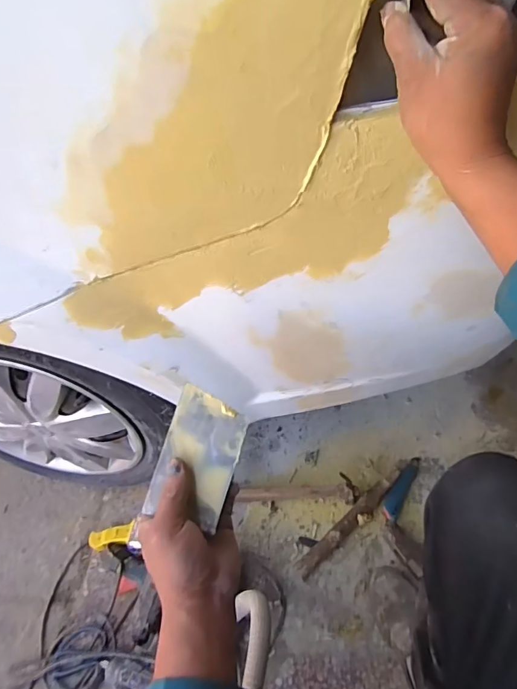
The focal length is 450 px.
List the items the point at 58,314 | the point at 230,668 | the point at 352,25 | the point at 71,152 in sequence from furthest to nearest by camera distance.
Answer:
1. the point at 58,314
2. the point at 71,152
3. the point at 230,668
4. the point at 352,25

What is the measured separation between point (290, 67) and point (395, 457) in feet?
2.831

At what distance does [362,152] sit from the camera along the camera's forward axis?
41.2 cm

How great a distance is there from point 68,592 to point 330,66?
3.469 feet

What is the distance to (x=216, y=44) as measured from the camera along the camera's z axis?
36.1cm

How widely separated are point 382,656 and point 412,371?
53.3 centimetres

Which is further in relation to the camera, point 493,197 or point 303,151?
point 303,151

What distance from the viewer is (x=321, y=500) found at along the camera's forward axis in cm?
98.8

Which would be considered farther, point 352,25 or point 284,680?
point 284,680

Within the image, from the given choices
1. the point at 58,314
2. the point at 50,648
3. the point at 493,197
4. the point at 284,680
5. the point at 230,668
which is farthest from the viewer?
the point at 50,648

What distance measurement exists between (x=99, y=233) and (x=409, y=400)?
34.14 inches

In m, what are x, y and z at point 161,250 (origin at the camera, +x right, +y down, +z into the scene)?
(-0.103, -0.101, 0.504)

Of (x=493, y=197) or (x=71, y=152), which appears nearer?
(x=493, y=197)

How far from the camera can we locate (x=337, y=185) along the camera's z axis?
0.437 meters

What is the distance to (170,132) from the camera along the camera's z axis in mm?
408

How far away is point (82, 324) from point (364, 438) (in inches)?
28.40

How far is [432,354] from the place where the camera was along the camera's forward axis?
650mm

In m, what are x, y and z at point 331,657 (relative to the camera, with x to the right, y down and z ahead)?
(0.136, 0.575, 0.804)

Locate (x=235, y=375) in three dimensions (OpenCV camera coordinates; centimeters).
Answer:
(-3.3, 4.8, 69.3)

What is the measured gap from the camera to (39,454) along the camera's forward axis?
3.223ft

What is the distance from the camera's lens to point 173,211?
1.541 ft

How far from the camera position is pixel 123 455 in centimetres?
94.5

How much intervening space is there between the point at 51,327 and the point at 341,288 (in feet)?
1.192
